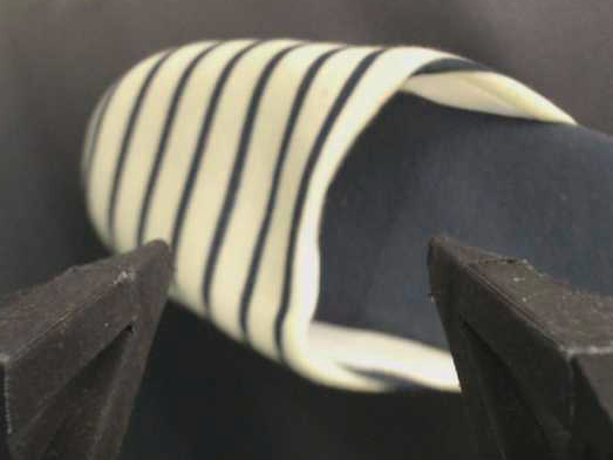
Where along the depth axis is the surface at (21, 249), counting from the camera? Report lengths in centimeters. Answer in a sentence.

Along the camera's viewing axis, the surface at (21, 249) is 36.5 cm out.

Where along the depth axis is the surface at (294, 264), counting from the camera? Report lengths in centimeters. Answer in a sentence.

Along the camera's viewing axis, the surface at (294, 264) is 23.6 cm out.

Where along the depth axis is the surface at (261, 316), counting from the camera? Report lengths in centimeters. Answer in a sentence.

Along the camera's viewing axis, the surface at (261, 316) is 24.5 cm out.

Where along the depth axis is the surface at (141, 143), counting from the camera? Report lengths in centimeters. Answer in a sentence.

Along the camera's viewing axis, the surface at (141, 143) is 29.5 cm out.

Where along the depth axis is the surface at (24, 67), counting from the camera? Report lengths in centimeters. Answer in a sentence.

Along the camera's viewing axis, the surface at (24, 67) is 37.3 cm out.

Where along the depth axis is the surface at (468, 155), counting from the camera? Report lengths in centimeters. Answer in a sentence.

Along the camera's viewing axis, the surface at (468, 155) is 24.7 cm out.

